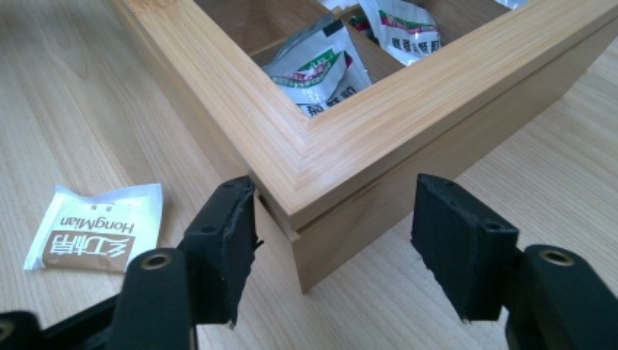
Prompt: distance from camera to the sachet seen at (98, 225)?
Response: Close to 17.0 cm.

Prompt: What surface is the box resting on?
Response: The box is resting on a light wood-grain surface.

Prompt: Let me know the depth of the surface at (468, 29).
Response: About 17.1 cm from the camera.

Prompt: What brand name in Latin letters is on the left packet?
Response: HongMian

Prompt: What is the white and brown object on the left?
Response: It is a small sealed packet with printed writing on it.

